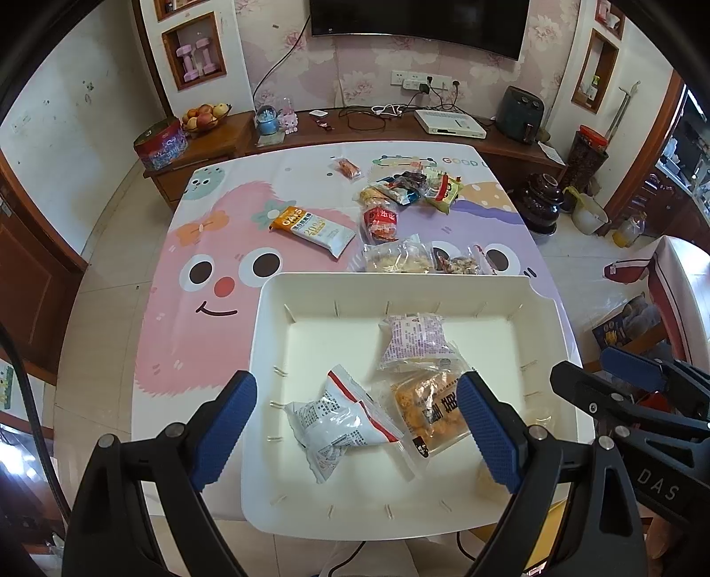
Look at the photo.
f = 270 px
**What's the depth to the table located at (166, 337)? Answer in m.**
0.324

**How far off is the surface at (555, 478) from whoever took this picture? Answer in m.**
0.046

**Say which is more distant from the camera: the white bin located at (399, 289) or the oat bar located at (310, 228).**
oat bar

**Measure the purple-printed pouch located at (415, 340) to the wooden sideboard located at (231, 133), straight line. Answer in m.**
1.183

